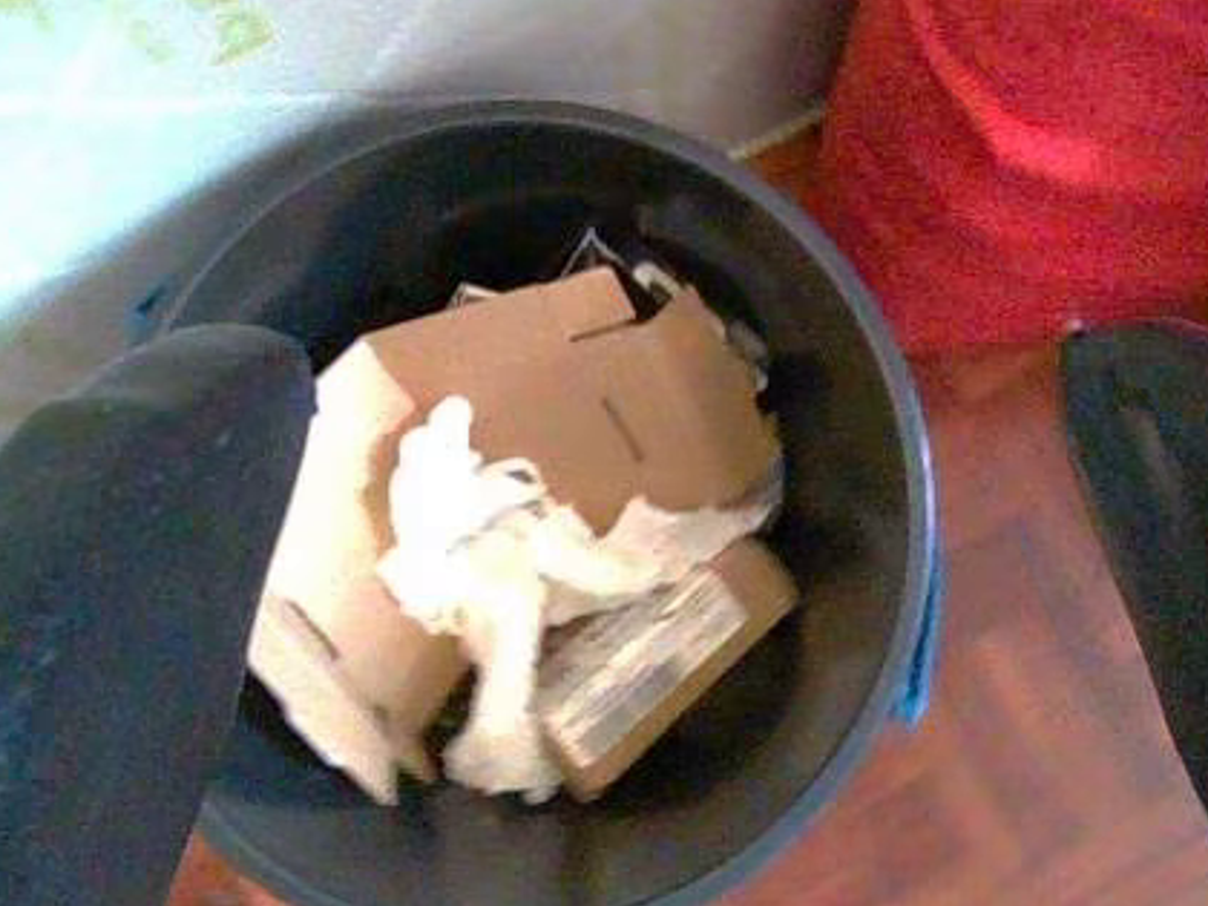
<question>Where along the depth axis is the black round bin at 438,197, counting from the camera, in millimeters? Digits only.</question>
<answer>486</answer>
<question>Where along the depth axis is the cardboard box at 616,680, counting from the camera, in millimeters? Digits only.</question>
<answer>512</answer>
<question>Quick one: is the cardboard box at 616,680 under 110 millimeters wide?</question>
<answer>yes</answer>
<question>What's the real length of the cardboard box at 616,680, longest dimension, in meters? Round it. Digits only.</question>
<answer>0.13</answer>
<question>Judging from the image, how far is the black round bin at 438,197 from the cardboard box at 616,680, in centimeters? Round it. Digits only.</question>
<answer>22</answer>
